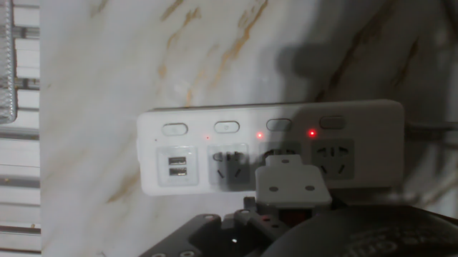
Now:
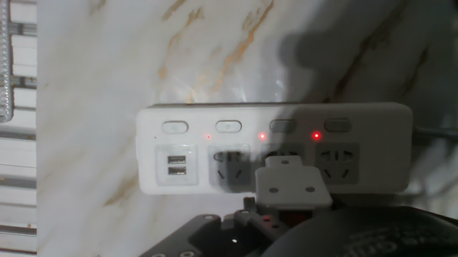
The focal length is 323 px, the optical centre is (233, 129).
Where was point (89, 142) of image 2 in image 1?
[91, 141]
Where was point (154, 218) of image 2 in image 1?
[156, 215]
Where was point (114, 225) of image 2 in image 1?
[116, 223]
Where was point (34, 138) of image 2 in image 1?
[37, 139]
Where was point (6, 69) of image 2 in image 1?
[9, 71]
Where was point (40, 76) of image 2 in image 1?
[43, 78]
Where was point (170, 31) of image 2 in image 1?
[168, 30]
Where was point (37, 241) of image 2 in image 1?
[41, 241]
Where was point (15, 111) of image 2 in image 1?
[19, 111]
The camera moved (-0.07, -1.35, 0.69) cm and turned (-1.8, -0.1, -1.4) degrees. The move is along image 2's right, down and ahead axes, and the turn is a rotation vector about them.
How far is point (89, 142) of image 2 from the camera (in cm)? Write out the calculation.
Same point in image 1: (91, 141)
Lens distortion: small
Without the rotation = (91, 141) rotated by (1.8, 0.1, 1.4) degrees = (92, 127)
Disparity in y = 127 - 142 = -15 px
Pixels from centre = 127 - 129 = -2 px
Depth = (focal length * move down - pixels from centre * move ahead) / disparity = (323 * (-1.35) - (-2) * 0.69) / (-15) = (-436.05 - (-1.38)) / (-15) = -434.67 / (-15) = 29.0 cm
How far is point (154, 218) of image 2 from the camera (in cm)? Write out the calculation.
Same point in image 1: (156, 215)
Lens distortion: small
Without the rotation = (156, 215) rotated by (1.8, 0.1, 1.4) degrees = (155, 202)
Disparity in y = 202 - 218 = -16 px
Pixels from centre = 202 - 129 = 73 px
Depth = (focal length * move down - pixels from centre * move ahead) / disparity = (323 * (-1.35) - 73 * 0.69) / (-16) = (-436.05 - 50.37) / (-16) = -486.42 / (-16) = 30.4 cm
